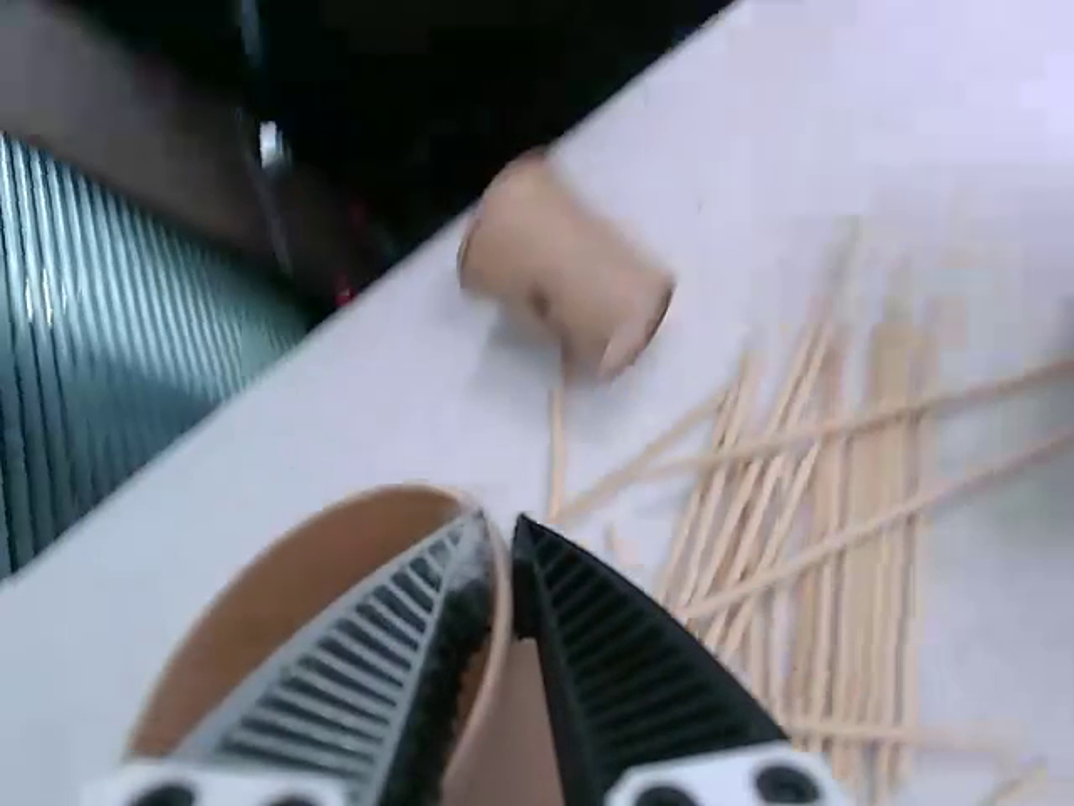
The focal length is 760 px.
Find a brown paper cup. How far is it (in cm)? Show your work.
Location: (539, 252)
Edges: (482, 202), (642, 350)
Apparent size = sqrt((642 - 482)**2 + (350 - 202)**2) = 218 px
True size ~ 9.3 cm
Distance = focal length * true size / apparent size = 760 * 9.3 / 218 = 32.4 cm
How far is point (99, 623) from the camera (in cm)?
43.1
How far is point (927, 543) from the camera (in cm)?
29.3
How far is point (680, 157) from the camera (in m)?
0.353
